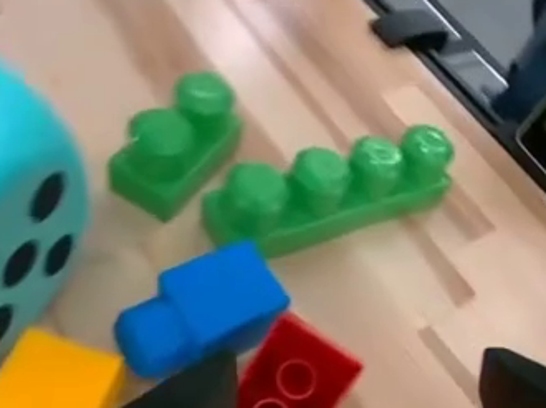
- If a level laser beam moves downward across the image from its top, which of the yellow brick near <53, 390> or the blue brick near <222, 299> does it cross first?
- the blue brick
- To line the yellow brick near <53, 390> up horizontally with the green brick near <181, 144> in the image, which way should it not slide, left or right?
- left
- A tool is carried from the green brick near <181, 144> straight over to the yellow brick near <53, 390>. Does it head right or left in the picture?
- left
- In the camera's view, which direction should the gripper travel to get farther from the blue brick near <222, 299>, left or right?
- right
